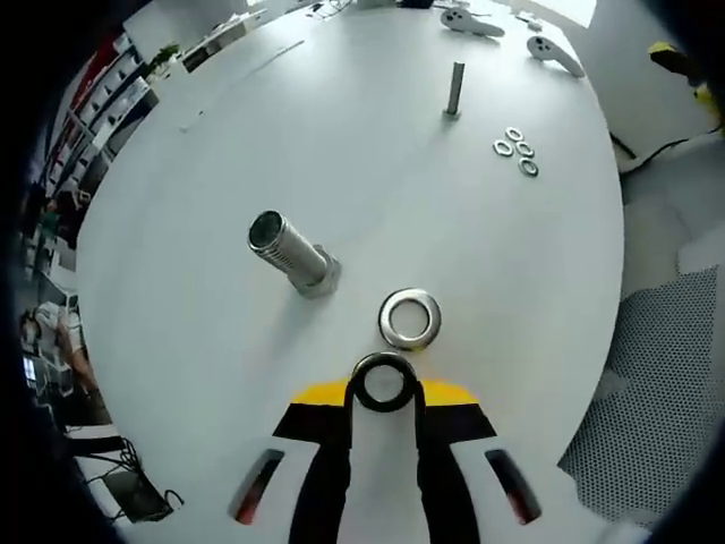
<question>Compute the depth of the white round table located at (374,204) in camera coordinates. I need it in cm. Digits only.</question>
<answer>16</answer>
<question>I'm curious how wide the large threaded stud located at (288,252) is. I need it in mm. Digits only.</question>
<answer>18</answer>
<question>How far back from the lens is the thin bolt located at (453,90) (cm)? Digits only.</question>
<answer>15</answer>
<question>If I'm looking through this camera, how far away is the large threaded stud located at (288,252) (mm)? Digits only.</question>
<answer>98</answer>
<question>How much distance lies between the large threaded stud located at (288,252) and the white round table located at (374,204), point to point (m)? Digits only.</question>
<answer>0.08</answer>
